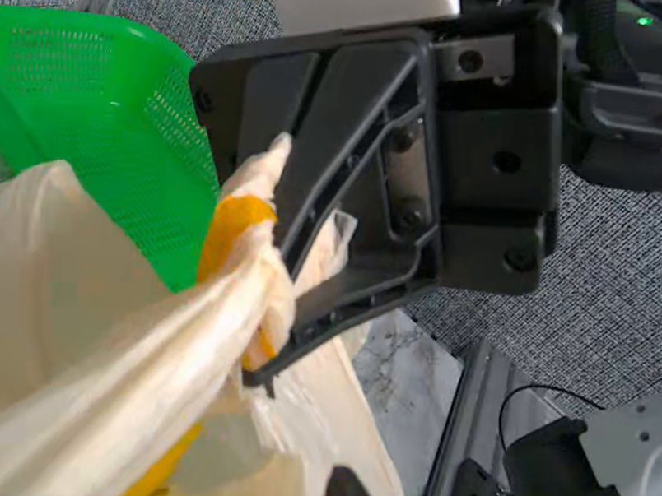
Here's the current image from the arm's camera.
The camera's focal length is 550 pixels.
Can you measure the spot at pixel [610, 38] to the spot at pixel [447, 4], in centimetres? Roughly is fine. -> 10 centimetres
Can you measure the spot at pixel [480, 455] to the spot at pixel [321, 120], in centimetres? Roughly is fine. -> 54 centimetres
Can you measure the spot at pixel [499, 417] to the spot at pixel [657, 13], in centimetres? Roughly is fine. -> 48 centimetres
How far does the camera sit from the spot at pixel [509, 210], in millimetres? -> 161 millimetres
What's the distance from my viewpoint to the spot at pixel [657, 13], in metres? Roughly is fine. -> 0.26 metres
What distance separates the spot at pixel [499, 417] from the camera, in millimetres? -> 666 millimetres
